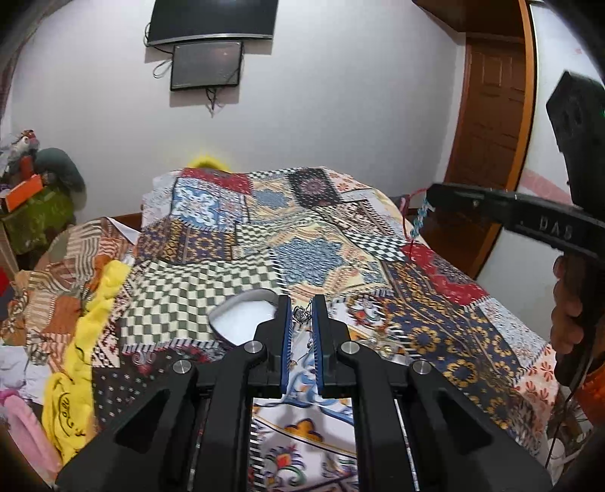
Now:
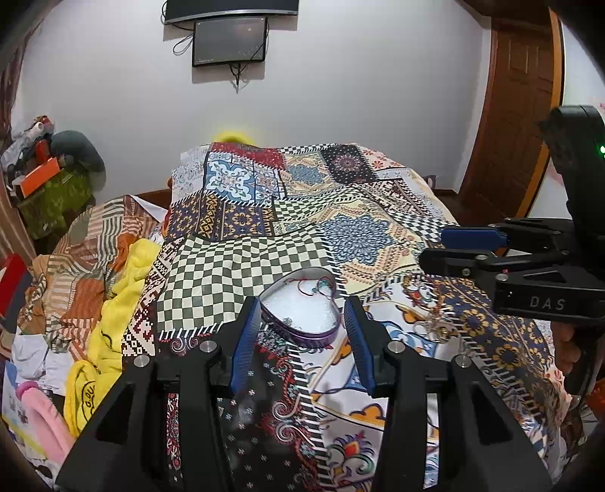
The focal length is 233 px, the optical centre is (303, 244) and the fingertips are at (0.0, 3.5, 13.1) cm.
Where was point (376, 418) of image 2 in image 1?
[308, 433]
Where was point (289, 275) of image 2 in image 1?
[237, 296]
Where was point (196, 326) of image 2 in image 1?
[154, 342]
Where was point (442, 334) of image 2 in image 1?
[386, 352]
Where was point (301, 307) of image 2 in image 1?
[247, 327]
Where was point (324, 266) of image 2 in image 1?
[273, 288]
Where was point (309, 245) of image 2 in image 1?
[261, 268]
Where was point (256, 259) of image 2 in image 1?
[211, 281]
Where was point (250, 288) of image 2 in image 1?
[204, 308]
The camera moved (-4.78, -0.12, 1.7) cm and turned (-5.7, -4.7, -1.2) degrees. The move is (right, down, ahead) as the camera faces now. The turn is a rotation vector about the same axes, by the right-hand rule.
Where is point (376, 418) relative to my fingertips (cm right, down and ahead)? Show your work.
In image 1: (308, 433)
Lens distortion: too large to triangulate
Estimated depth: about 14.9 cm
Right of the camera: about 6.2 cm
Down from the camera: about 14.8 cm
Offset = (right, down, depth) - fingertips = (6.2, 14.8, 14.9) - (0.0, 3.5, 13.1) = (6.2, 11.3, 1.8) cm
Would closing now pinch that exact spot? no
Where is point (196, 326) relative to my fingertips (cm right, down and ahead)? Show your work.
In image 1: (154, 342)
Lens distortion: too large to triangulate
Estimated depth: about 26.0 cm
Right of the camera: about -13.6 cm
Down from the camera: about 10.5 cm
Offset = (right, down, depth) - fingertips = (-13.6, 10.5, 26.0) - (0.0, 3.5, 13.1) = (-13.6, 7.0, 12.9) cm
Would closing now pinch that exact spot? no
